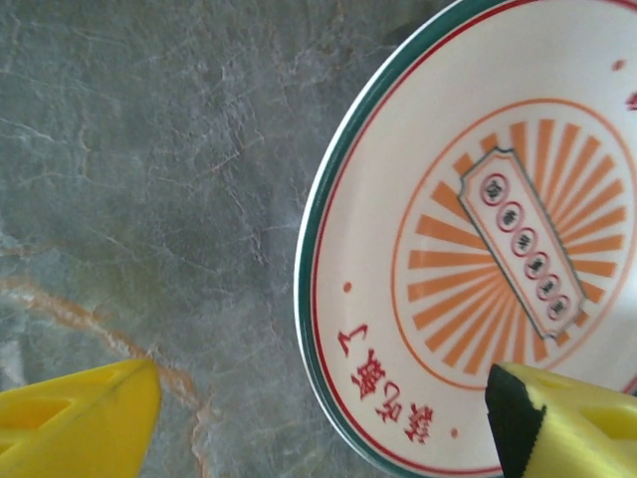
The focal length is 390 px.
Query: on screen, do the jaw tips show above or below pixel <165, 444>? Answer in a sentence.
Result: The jaw tips appear above pixel <165, 444> in the shot.
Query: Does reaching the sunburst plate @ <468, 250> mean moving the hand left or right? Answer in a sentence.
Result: Pretty sure it's right.
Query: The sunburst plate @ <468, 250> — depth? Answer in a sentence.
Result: That's 138 millimetres.
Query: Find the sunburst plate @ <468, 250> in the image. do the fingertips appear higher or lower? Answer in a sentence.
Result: The fingertips are lower in the image.
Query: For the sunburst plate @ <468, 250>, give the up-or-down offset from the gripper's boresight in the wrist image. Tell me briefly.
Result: 9 millimetres up.
